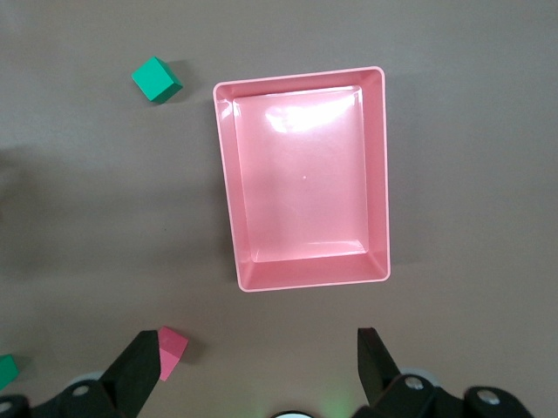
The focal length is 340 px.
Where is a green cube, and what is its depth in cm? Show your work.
Pixel: (153, 77)
Edges: (143, 91), (170, 70)
Apparent size = √((170 − 143)² + (91 − 70)²) = 34 px
Real size ≈ 5.3 cm
Depth = focal length × real size / apparent size = 340 × 5.3 / 34 = 53.0 cm
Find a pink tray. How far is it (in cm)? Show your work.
Pixel: (302, 137)
Edges: (297, 74), (317, 284)
Apparent size = √((317 − 297)² + (284 − 74)²) = 211 px
Real size ≈ 32.3 cm
Depth = focal length × real size / apparent size = 340 × 32.3 / 211 = 52.0 cm
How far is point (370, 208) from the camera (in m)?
0.590
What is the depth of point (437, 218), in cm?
60.4
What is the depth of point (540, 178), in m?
0.583
